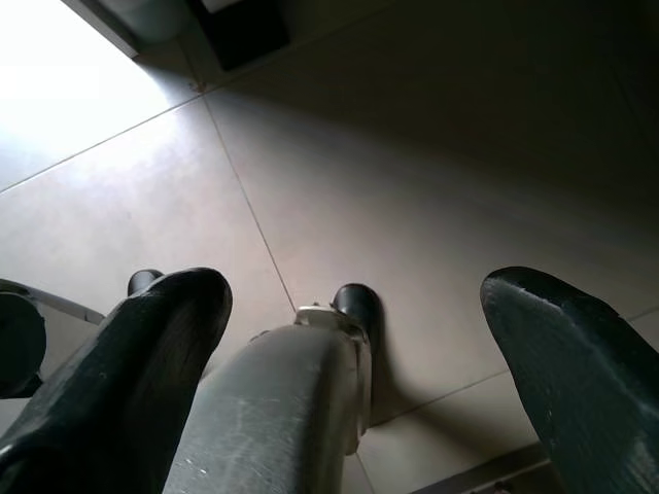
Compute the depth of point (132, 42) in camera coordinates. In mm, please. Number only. 646
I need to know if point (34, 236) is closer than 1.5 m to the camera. Yep.
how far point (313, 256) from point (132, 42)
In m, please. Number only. 0.441
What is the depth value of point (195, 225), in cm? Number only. 66.7
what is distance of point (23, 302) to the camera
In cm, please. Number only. 31.2
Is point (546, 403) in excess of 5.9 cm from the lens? Yep.
